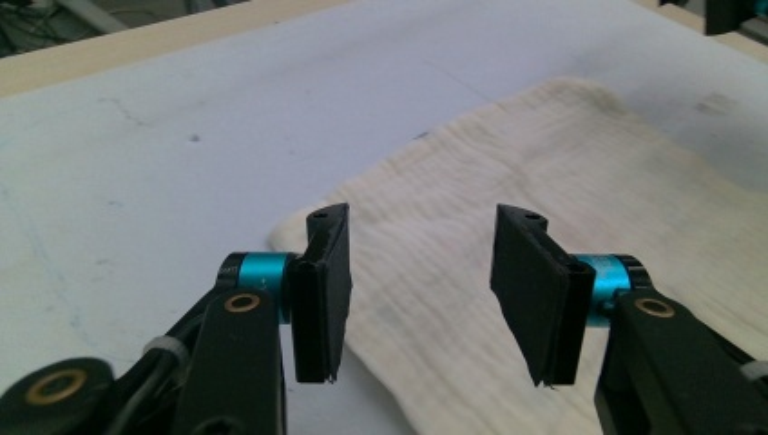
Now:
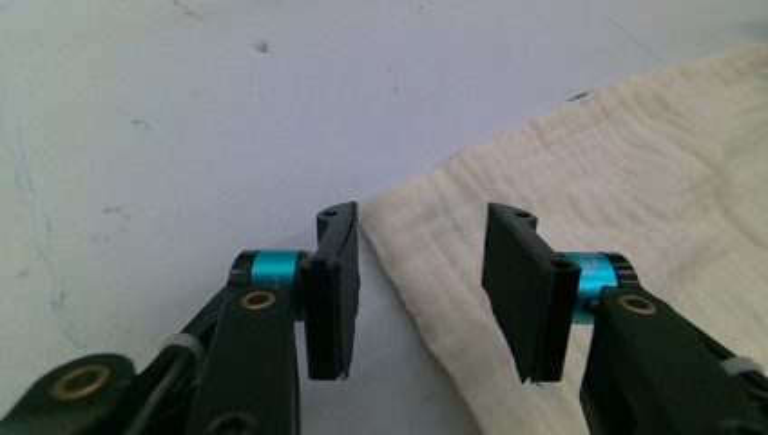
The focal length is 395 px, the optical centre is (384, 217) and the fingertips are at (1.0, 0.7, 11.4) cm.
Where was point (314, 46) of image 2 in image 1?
[231, 131]
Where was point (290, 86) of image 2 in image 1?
[217, 162]
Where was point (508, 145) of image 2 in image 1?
[370, 177]
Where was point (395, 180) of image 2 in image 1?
[293, 211]
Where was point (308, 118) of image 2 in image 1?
[232, 182]
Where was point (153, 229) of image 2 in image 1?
[133, 269]
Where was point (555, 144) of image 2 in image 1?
[405, 170]
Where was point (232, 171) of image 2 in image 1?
[183, 225]
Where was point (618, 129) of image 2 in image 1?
[452, 153]
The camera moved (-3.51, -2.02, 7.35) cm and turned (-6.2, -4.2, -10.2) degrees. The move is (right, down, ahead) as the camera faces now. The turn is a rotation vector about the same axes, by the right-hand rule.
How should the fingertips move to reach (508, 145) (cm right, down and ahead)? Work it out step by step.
Match in image 1: (370, 177)
Lens distortion: small
Corrected for the turn = (370, 177) rotated by (6.2, 4.2, 10.2) degrees = (410, 134)
Shift in x = 410 − 508 = -98 px
Pixels from centre = 410 − 384 = 26 px
Depth = (focal length × move right − pixels from centre × move ahead) / shift = (395 × (-3.51) − 26 × 7.35) / (-98) = (-1386.45 − 191.1) / (-98) = -1577.55 / (-98) = 16.1 cm
Right of the camera = (x − centre x) × depth / focal length = (508 − 384) × 16.1 / 395 = 5.1 cm
Down from the camera = (y − centre y) × depth / focal length = (145 − 217) × 16.1 / 395 = -2.9 cm
From the fingertips = (right, down, depth) − fingertips = (5.1, -2.9, 16.1) − (1.0, 0.7, 11.4) = (4.1, -3.6, 4.7) cm
Between the fingers? no
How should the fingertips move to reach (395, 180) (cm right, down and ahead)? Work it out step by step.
Match in image 1: (293, 211)
Lens distortion: small
Corrected for the turn = (293, 211) rotated by (6.2, 4.2, 10.2) degrees = (328, 155)
Shift in x = 328 − 395 = -67 px
Pixels from centre = 328 − 384 = -56 px
Depth = (focal length × move right − pixels from centre × move ahead) / shift = (395 × (-3.51) − (-56) × 7.35) / (-67) = (-1386.45 − (-411.6)) / (-67) = -974.85 / (-67) = 14.6 cm
Right of the camera = (x − centre x) × depth / focal length = (395 − 384) × 14.6 / 395 = 0.4 cm
Down from the camera = (y − centre y) × depth / focal length = (180 − 217) × 14.6 / 395 = -1.4 cm
From the fingertips = (right, down, depth) − fingertips = (0.4, -1.4, 14.6) − (1.0, 0.7, 11.4) = (-0.6, -2.1, 3.2) cm
Between the fingers? no
